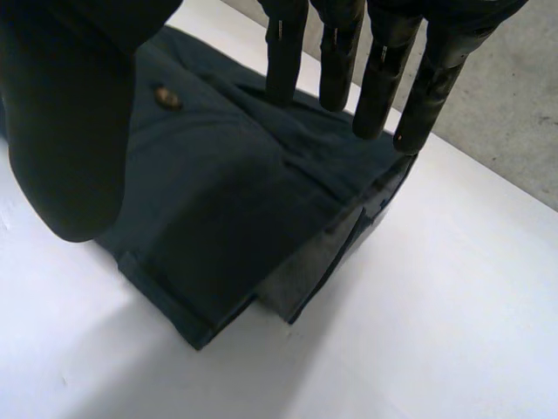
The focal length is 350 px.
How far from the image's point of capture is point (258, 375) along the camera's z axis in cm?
17.3

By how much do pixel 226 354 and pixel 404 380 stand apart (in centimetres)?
11.1

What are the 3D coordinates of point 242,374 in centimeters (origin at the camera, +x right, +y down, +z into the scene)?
(-1.6, 8.4, 17.0)

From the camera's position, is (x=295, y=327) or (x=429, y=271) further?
(x=429, y=271)

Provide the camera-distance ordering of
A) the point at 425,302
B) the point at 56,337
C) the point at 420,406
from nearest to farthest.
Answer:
the point at 56,337 → the point at 420,406 → the point at 425,302

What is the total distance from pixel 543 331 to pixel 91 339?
347mm

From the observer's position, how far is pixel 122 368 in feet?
0.503

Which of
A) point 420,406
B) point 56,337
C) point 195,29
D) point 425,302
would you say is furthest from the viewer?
point 195,29

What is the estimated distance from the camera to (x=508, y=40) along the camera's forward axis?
1.711 ft

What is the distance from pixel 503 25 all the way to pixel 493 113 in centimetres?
13.2

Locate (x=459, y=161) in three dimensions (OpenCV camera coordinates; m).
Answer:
(0.302, -0.075, 0.563)

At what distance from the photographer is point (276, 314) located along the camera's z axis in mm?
203

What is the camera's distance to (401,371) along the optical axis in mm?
207

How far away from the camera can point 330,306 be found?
0.222 metres

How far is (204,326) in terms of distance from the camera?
0.580 ft

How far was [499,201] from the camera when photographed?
1.611 ft

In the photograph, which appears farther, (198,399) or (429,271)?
(429,271)

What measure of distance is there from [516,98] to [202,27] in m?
0.521

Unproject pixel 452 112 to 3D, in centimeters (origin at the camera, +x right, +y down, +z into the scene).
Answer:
(30.9, -16.6, 59.9)

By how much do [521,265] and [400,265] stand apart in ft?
0.613

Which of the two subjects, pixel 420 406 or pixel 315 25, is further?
pixel 315 25

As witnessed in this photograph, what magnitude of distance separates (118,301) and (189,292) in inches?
1.41

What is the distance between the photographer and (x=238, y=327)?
0.188m
